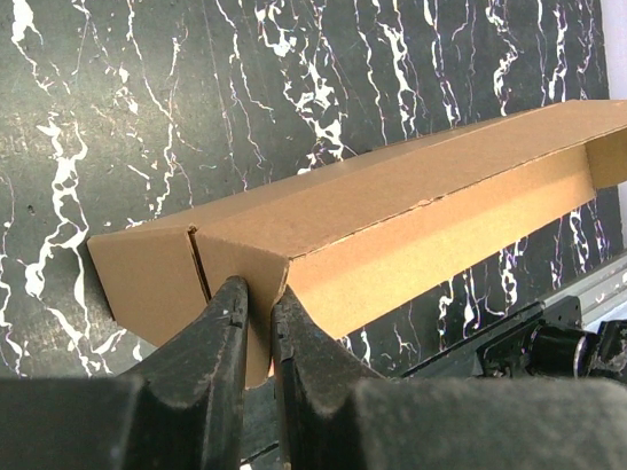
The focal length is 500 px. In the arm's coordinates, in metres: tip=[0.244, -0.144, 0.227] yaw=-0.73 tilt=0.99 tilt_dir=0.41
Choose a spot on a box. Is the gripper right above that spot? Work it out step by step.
Box: pixel (334, 229)
Where the gripper would land: (171, 263)
Error right in the picture: about 0.022 m
Error up in the picture: about 0.016 m
Picture right, in the arm's axes = (cos(yaw), sin(yaw)) = (cos(-0.73), sin(-0.73)) = (0.745, -0.667)
Picture up, in the arm's axes = (-sin(yaw), cos(yaw)) = (0.667, 0.745)
Move = error right * picture right + error up * picture up = 0.022 * (0.745, -0.667) + 0.016 * (0.667, 0.745) = (0.027, -0.003) m
Target = tip + move = (0.244, -0.144) + (0.027, -0.003) = (0.271, -0.147) m
Distance to move = sqrt(0.027^2 + (-0.003)^2) = 0.027 m
Lined up (within 0.02 m)? 0.027 >= 0.02, so no
